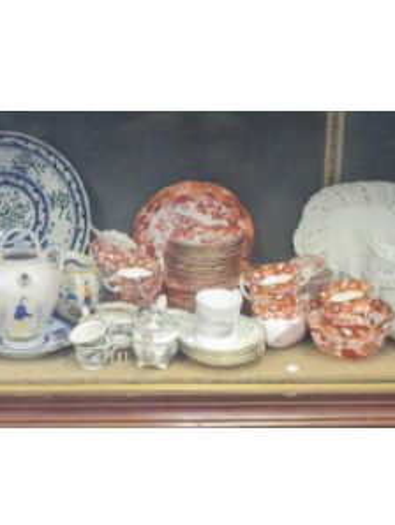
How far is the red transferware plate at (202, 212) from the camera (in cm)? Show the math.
Edge pixels: (133, 227), (255, 230)
Actual size ≈ 19.4 cm
Size in pixels = √((255 - 133)² + (230 - 227)²) = 122 px
Focal length ≈ 990 px
Distance = focal length × actual size / size in pixels = 990 × 19.4 / 122 = 157.4 cm
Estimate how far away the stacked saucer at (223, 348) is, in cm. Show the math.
Edge pixels: (179, 348), (265, 337)
Actual size ≈ 11.8 cm
Size in pixels = √((265 - 179)² + (348 - 337)²) = 87 px
Distance = focal length × actual size / size in pixels = 990 × 11.8 / 87 = 134.3 cm
